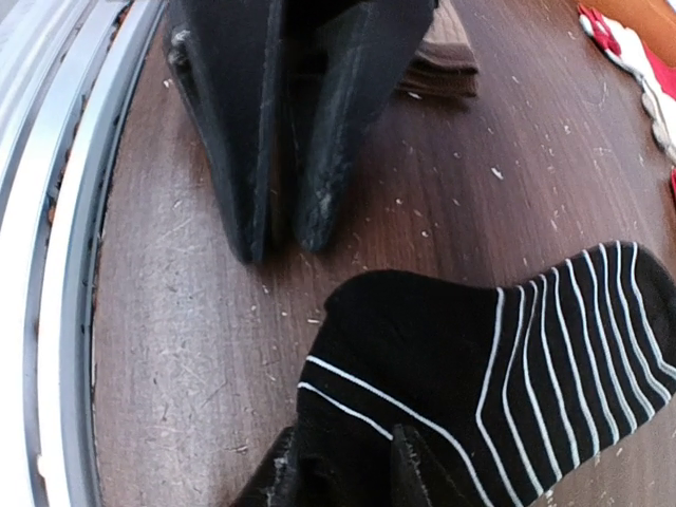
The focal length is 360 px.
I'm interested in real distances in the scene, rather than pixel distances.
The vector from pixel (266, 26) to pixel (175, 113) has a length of 0.086 m.
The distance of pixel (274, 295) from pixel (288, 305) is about 0.006 m.
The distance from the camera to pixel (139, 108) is 0.128 m.
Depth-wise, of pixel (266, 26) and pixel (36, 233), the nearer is pixel (266, 26).
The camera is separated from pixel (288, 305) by 0.109 m.
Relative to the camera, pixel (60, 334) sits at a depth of 0.093 m.
